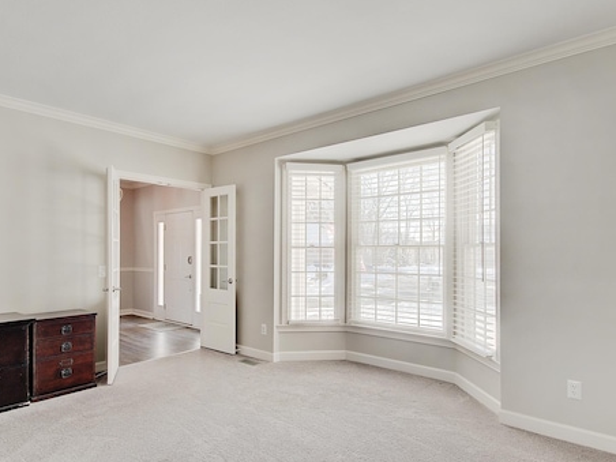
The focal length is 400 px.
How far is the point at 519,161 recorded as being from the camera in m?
2.95

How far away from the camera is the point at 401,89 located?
3596 mm

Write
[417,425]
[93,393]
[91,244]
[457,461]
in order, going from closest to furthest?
[457,461] → [417,425] → [93,393] → [91,244]

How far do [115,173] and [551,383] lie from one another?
4411 millimetres

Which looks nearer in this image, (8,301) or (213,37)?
(213,37)

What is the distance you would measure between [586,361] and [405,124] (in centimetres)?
238

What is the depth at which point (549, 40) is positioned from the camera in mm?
2722

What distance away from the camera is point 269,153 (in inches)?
194

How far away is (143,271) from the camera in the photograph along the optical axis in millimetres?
8245

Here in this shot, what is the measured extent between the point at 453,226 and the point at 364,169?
1262mm

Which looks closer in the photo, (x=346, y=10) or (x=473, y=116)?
(x=346, y=10)

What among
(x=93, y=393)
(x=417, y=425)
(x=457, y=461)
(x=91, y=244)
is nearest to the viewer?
(x=457, y=461)

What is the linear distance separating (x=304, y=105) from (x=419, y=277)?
2.12m

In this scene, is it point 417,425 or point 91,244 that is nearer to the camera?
point 417,425

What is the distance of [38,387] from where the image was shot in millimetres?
3470

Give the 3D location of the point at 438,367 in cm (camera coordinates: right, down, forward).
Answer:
(132, 138, 392)

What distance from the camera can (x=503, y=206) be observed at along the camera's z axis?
3.02 m

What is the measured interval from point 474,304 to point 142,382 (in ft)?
10.9

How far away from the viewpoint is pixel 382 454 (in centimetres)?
247

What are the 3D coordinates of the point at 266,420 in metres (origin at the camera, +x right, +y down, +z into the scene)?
(-0.32, 1.47, 3.01)

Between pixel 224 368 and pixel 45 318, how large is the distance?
5.96 feet

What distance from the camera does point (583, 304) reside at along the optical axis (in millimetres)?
2618

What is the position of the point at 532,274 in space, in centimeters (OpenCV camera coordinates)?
(165, 32, 285)
